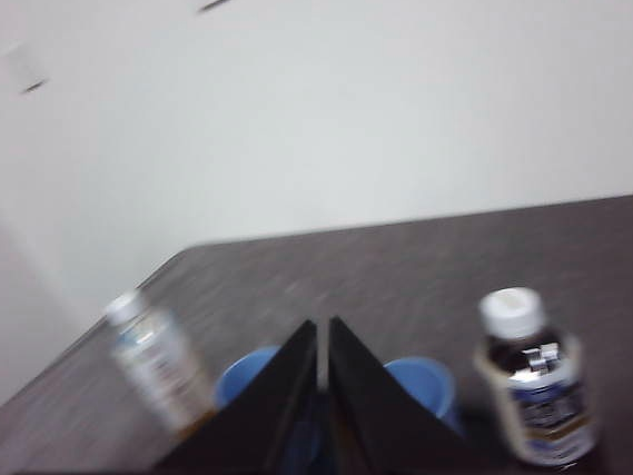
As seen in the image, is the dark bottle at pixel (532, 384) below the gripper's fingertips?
Yes.

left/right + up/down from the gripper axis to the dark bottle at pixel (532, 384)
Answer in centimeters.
In the gripper frame, pointing the fingers straight at the dark bottle at pixel (532, 384) calls for a shift of 12.5 centimeters right and 12.9 centimeters down.

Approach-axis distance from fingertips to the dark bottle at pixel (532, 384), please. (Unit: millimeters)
137 millimeters in the pointing direction.

